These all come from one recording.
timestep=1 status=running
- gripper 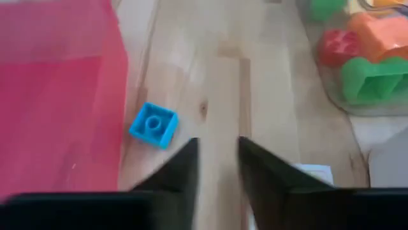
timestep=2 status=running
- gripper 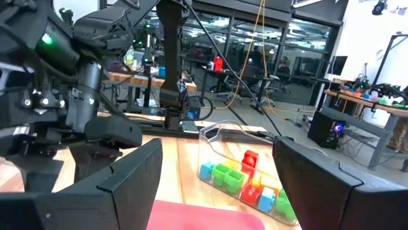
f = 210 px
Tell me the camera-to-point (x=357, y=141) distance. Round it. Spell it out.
Three hundred twelve centimetres
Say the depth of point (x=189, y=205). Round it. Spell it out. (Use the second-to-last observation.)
Seven centimetres
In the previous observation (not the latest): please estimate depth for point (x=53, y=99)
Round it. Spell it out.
Twenty-two centimetres
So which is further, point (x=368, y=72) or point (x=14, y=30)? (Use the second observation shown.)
Point (x=368, y=72)
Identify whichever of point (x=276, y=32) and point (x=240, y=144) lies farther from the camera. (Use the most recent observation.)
Point (x=276, y=32)
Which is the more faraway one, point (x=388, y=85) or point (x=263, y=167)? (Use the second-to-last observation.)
Point (x=388, y=85)
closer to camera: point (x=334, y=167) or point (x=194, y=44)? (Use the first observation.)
Point (x=334, y=167)
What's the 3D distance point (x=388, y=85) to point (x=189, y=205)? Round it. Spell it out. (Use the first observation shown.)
Twenty-one centimetres
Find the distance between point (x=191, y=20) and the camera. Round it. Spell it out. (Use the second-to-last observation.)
Twenty-seven centimetres
